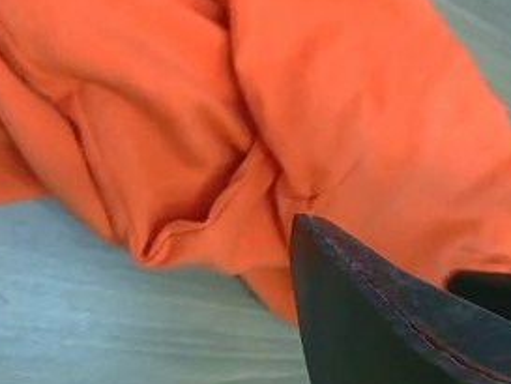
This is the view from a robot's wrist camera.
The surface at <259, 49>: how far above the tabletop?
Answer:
Its height is 0.025 m.
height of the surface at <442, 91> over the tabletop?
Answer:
Its height is 0.029 m.
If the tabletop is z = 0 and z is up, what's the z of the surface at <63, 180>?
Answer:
Its height is 0.016 m.
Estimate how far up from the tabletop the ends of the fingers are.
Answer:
The drop is 0.109 m.
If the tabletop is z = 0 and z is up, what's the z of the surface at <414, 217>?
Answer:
Its height is 0.026 m.
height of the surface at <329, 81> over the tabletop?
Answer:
Its height is 0.032 m.
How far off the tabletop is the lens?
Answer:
It's 0.235 m up.
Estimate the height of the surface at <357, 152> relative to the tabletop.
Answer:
It's 0.035 m up.
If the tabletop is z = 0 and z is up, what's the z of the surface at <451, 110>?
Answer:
Its height is 0.029 m.
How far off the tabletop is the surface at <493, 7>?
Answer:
It's 0.000 m up.
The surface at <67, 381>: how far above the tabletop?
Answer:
Its height is 0.000 m.
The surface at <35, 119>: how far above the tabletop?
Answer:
Its height is 0.017 m.
